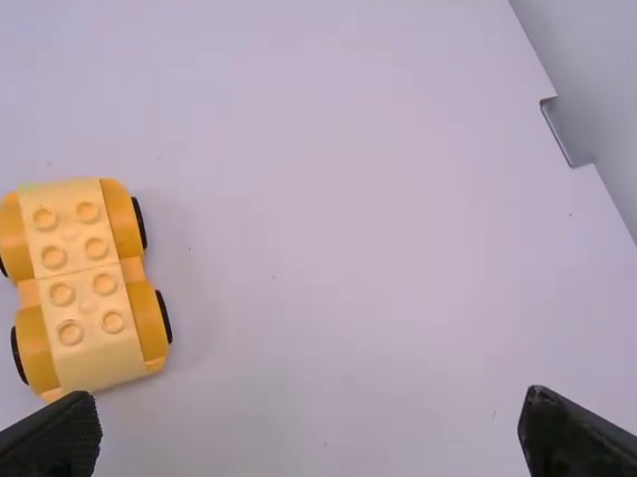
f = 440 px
[request] Kindly provide the distance between the surface at (221, 447) and the surface at (409, 16). Measure in inches.
[reply] 13.2 inches
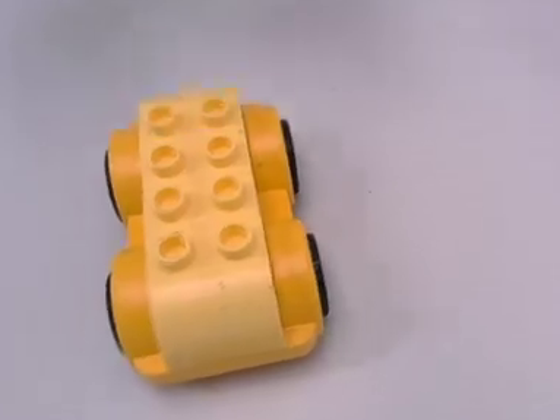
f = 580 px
[request] Kindly provide the distance between the surface at (9, 281) and the surface at (475, 82). Measure in inches.
[reply] 7.6 inches
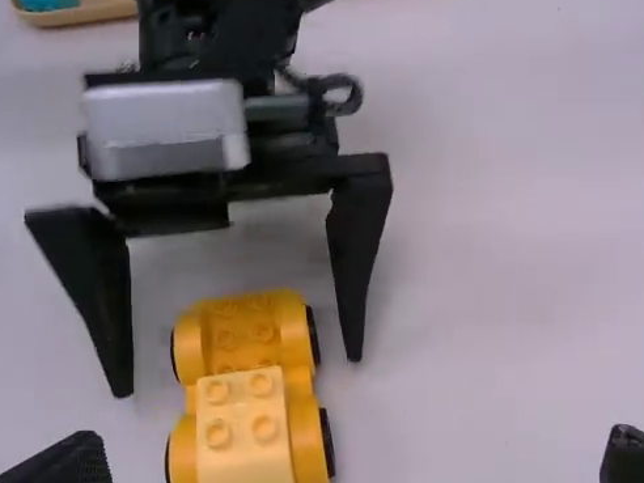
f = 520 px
[request] Kindly provide the distance between the surface at (564, 123) and the surface at (585, 450). Measure in inches.
[reply] 8.3 inches
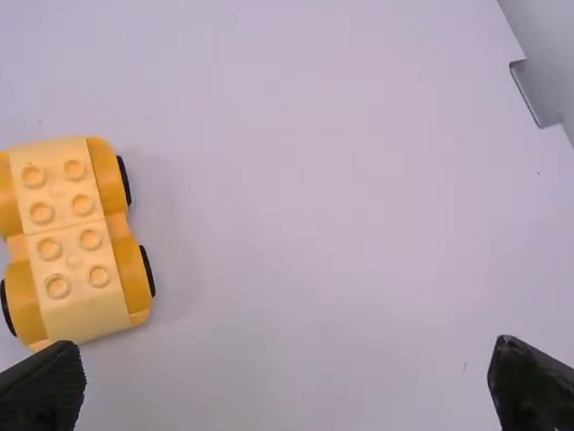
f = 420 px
[request] Kindly provide the distance between the surface at (126, 185) and the surface at (439, 224). Measure in inches.
[reply] 8.1 inches
